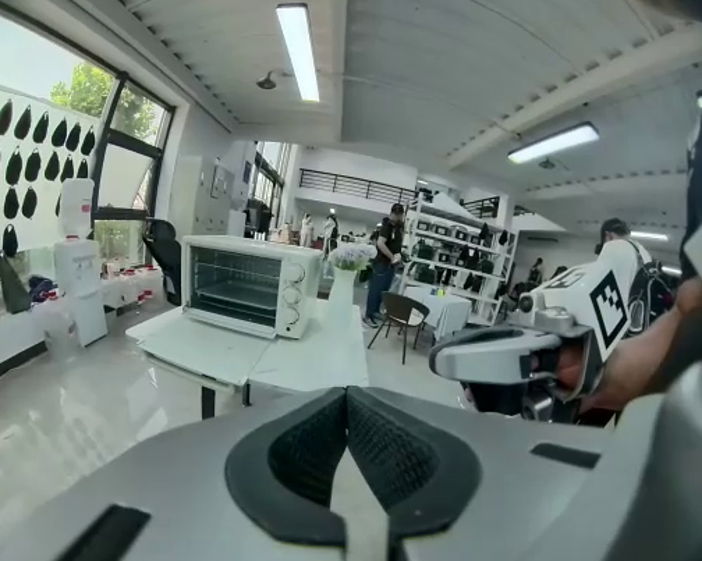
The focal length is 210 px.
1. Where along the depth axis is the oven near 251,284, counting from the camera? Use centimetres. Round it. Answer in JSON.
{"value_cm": 83}
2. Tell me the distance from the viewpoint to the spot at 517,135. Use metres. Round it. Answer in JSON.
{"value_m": 1.88}
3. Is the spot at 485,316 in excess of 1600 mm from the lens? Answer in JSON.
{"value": true}
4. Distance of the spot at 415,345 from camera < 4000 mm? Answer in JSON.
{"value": true}
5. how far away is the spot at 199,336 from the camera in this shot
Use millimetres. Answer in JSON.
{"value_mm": 521}
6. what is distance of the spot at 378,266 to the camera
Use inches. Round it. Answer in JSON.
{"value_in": 113}
